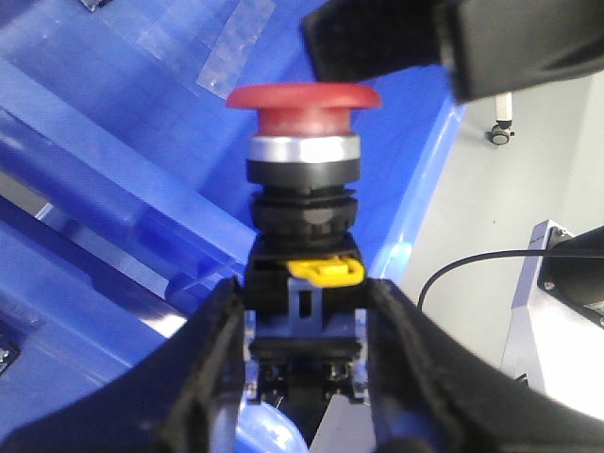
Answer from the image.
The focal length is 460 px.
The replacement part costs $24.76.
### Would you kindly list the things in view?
In view are a red-topped part with silver, black and yellow sections, blue plastic surfaces, dark gripper parts, a black cable, a small caster wheel and a pale floor.

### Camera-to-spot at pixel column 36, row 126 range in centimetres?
16.6cm

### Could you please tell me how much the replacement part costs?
The replacement part costs $24.76.

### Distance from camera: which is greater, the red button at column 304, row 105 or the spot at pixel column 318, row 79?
the spot at pixel column 318, row 79

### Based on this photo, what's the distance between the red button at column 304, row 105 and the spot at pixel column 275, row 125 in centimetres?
0.9cm

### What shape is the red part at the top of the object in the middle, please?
Round and flat, like a disc

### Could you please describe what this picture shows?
A close-up view from a gripper shows a black, silver and red cylindrical part with a yellow piece on it, in front of large blue plastic surfaces, with a pale floor and a black cable to the right.

